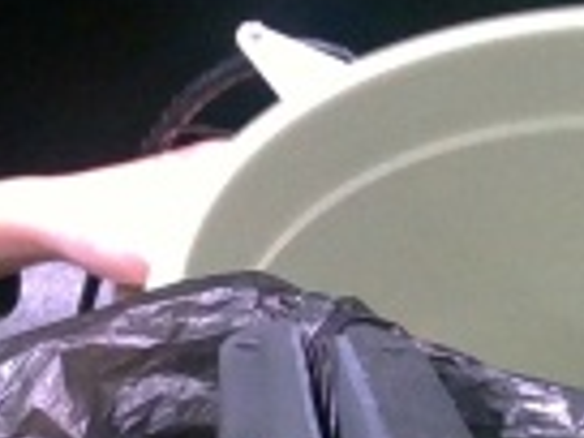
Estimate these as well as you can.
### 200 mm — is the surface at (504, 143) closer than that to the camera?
nope

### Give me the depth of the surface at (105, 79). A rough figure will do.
1293 mm

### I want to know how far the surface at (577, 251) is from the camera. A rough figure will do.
294 mm

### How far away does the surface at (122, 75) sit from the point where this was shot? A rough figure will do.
1292 mm

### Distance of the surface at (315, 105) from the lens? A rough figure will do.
251 mm

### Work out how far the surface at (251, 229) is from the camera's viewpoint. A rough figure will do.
237 mm

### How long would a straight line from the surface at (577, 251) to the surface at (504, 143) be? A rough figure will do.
42 mm

